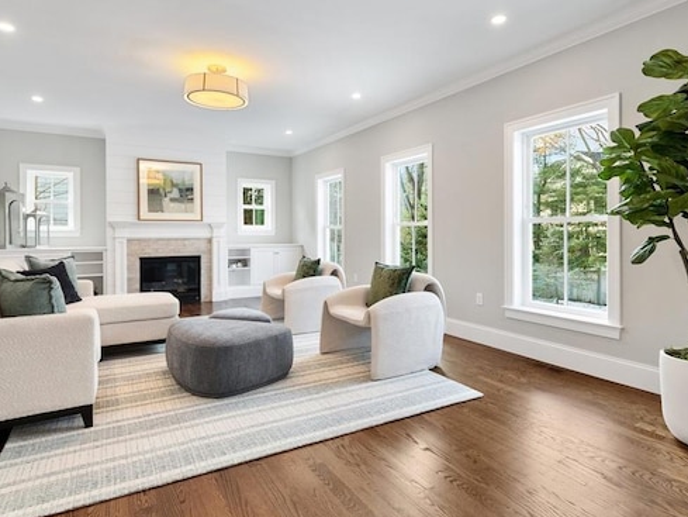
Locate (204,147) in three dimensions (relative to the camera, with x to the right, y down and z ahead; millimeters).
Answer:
(-2320, -1856, 6863)

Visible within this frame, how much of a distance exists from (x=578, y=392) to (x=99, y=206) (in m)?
6.82

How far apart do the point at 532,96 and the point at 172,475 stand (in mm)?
3936

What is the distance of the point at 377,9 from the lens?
2966 mm

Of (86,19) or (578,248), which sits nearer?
(86,19)

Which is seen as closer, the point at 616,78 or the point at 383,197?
the point at 616,78

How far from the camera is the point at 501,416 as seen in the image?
2669mm

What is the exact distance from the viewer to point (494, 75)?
160 inches

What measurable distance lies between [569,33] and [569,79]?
355mm

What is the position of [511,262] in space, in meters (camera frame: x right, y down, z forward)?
(1.59, 0.03, 4.02)

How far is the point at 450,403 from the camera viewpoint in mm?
2846

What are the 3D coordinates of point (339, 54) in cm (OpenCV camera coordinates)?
(-4, -185, 373)

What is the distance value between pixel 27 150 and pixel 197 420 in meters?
5.82

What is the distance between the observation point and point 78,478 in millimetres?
1917

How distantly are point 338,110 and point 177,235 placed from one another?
130 inches

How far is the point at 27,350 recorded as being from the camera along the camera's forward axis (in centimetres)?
217

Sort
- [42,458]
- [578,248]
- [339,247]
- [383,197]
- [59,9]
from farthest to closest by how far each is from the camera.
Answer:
[339,247]
[383,197]
[578,248]
[59,9]
[42,458]

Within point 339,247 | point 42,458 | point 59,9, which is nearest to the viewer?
point 42,458

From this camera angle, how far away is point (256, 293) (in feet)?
24.7

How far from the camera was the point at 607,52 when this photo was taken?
3.20 meters

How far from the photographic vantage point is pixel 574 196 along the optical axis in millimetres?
3635

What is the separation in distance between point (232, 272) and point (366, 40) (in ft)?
16.6

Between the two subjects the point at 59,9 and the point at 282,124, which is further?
the point at 282,124
